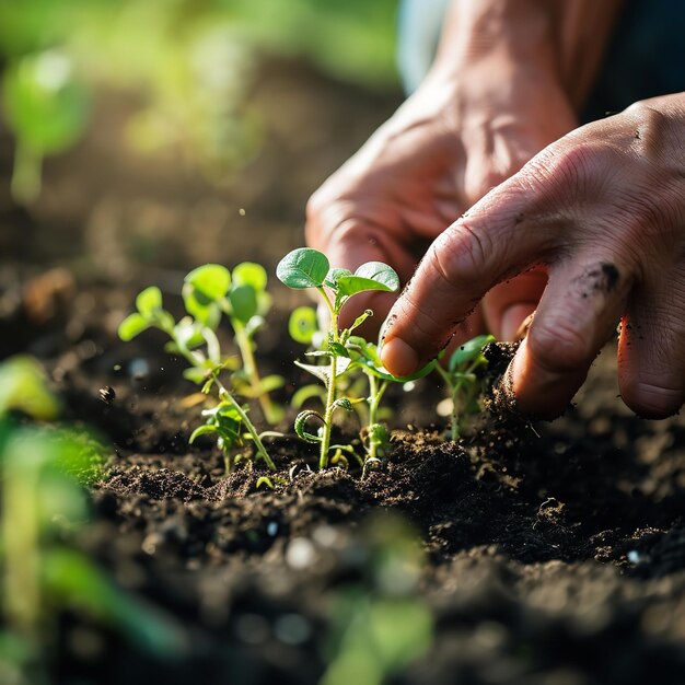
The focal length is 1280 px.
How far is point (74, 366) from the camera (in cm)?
67.1
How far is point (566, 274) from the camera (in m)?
0.463
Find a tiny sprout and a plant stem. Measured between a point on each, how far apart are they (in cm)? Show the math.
Tiny sprout: at (337, 339), depth ≈ 47.2 cm
Plant stem: at (331, 382), depth ≈ 48.4 cm
Gap across the image ≈ 1.6 cm
Depth gap = 48.4 − 47.2 = 1.2 cm
Straight-line distance = √(gap across the image² + depth gap²) = √(1.6² + 1.2²) = 2.0 cm
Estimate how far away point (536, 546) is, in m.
0.466
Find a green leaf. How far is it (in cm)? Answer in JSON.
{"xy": [109, 603], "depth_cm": 36.7}
